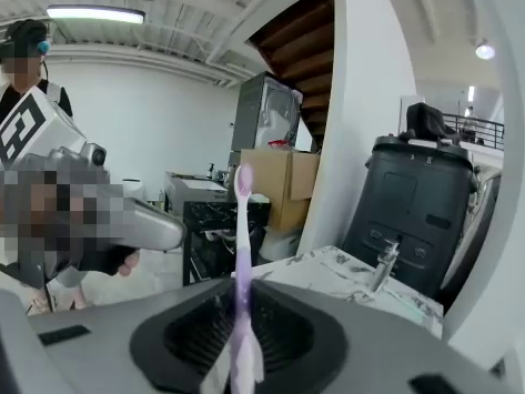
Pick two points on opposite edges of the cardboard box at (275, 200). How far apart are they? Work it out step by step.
Real size ≈ 46.3 cm
Endpoints: (272, 228), (281, 149)
Size in pixels = √((281 − 272)² + (228 − 149)²) = 80 px
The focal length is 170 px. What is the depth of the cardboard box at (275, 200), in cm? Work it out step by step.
Distance from the camera = focal length × real size / size in pixels = 170 × 46.3 / 80 = 98.4 cm
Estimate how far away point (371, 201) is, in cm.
74.5
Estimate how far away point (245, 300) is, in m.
0.104
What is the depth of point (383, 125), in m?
1.133
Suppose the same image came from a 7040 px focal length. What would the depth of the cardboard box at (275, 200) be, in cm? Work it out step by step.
Distance from the camera = focal length × real size / size in pixels = 7040 × 46.3 / 80 = 4074.4 cm
